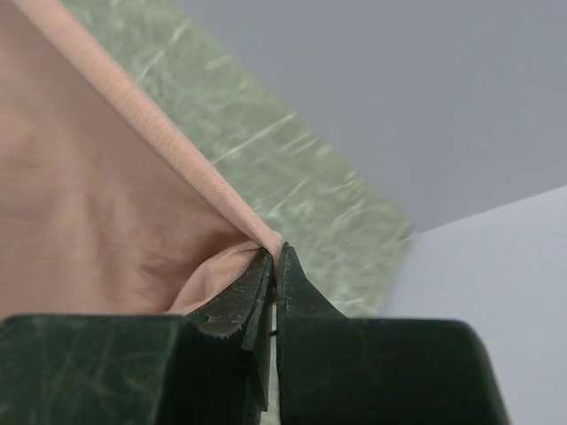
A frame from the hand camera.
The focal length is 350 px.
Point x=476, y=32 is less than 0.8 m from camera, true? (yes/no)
Yes.
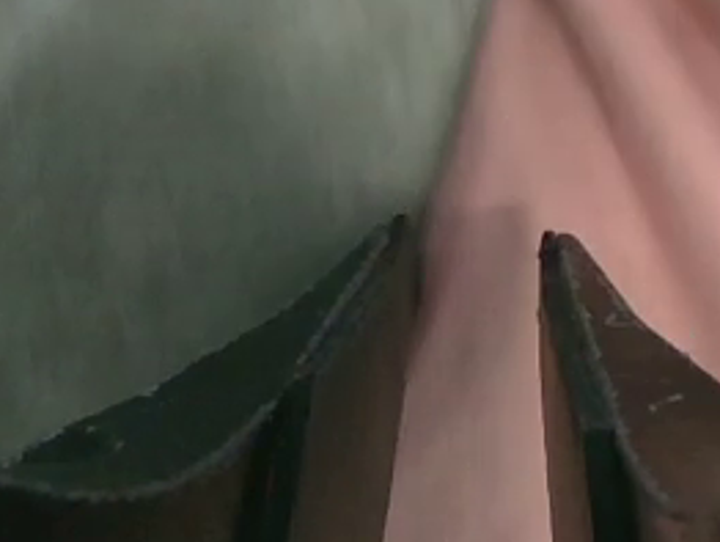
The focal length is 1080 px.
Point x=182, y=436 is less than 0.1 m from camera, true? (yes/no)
Yes.
